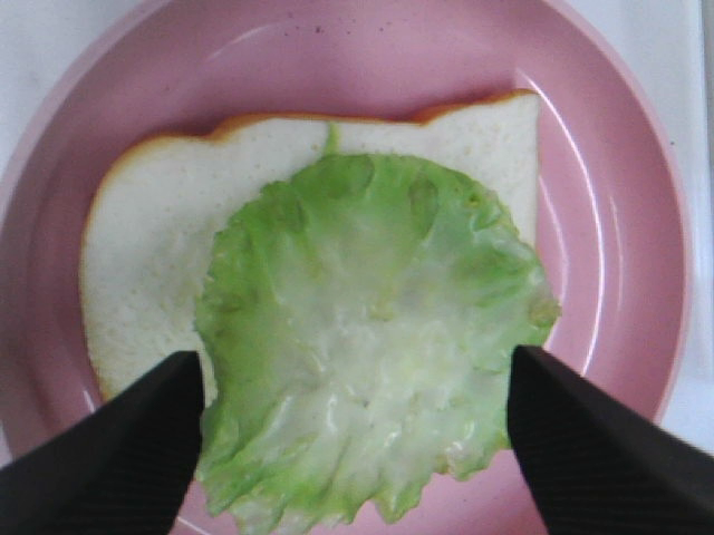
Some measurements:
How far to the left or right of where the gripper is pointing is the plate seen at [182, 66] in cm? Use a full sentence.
To line the gripper up with the plate seen at [182, 66], it needs to move 4.4 centimetres to the left.
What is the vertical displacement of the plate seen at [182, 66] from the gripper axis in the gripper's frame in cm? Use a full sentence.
To bring the jaws onto the plate seen at [182, 66] vertically in the wrist view, the gripper should travel 6.4 centimetres up.
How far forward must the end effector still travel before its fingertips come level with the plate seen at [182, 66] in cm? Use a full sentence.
To be level with the plate seen at [182, 66], the gripper must still advance 5.0 centimetres.
